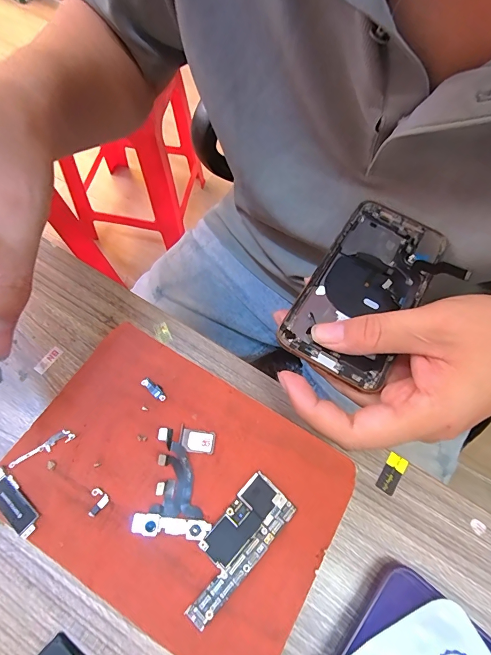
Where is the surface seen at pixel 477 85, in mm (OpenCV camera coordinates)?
(113, -118, 184)

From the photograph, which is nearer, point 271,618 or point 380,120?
point 271,618

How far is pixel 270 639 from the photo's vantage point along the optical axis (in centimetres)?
16.6

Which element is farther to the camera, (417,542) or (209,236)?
(209,236)

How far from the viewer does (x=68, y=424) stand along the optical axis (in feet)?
0.659

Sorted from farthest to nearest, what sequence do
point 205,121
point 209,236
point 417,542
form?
point 205,121, point 209,236, point 417,542

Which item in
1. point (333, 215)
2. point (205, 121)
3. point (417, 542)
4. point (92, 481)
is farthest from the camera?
point (205, 121)

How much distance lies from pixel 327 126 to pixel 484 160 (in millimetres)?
102

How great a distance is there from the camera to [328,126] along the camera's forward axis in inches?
10.26

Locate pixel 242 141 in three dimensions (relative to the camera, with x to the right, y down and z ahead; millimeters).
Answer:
(-2, -150, 304)

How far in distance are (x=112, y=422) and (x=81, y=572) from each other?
0.069 metres

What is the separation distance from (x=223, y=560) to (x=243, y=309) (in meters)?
0.311

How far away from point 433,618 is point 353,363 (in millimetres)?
134

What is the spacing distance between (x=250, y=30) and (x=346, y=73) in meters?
0.074

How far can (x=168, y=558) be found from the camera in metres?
0.177

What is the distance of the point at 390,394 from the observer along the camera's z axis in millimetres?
209

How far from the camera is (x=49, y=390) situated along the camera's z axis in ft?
0.816

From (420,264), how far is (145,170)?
89.9 centimetres

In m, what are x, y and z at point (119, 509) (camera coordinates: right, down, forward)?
(-0.062, 0.090, 0.185)

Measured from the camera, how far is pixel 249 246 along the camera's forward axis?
1.513ft

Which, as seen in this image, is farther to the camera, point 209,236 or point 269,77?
point 209,236

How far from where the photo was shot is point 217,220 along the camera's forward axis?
19.01 inches

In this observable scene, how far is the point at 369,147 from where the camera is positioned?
0.849 feet
